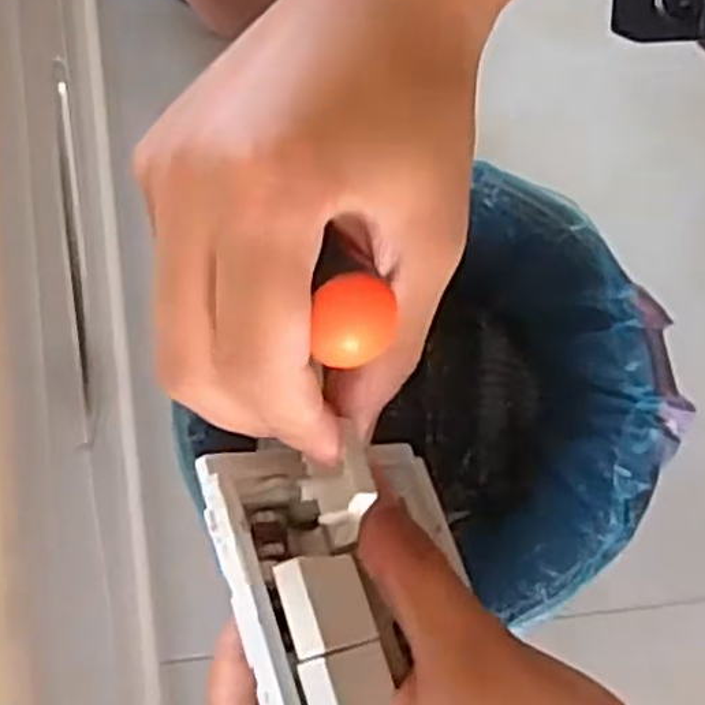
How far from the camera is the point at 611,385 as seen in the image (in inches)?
19.72

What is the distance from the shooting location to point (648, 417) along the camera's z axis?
0.485m

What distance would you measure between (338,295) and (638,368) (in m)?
0.334

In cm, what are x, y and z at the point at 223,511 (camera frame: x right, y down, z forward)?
(-3.1, 3.8, 21.5)

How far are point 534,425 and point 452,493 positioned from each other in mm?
71

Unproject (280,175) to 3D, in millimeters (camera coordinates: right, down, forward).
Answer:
(-15, -36, 181)

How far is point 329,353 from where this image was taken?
7.75 inches

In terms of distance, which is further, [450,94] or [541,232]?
[541,232]

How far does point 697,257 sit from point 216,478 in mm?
732

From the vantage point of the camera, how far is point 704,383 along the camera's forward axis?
0.826 m

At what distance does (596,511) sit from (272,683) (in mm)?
317

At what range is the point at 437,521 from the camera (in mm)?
271

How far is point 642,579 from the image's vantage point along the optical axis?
0.743 metres

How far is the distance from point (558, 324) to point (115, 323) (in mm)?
273

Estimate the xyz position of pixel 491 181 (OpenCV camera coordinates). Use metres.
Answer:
(0.074, -0.093, 0.494)

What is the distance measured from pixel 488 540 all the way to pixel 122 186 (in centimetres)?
46.1

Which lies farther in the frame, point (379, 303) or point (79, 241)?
point (79, 241)

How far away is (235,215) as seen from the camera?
18.2 cm

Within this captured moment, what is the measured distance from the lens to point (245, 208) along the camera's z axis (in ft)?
0.595

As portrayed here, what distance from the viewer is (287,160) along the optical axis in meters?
0.181
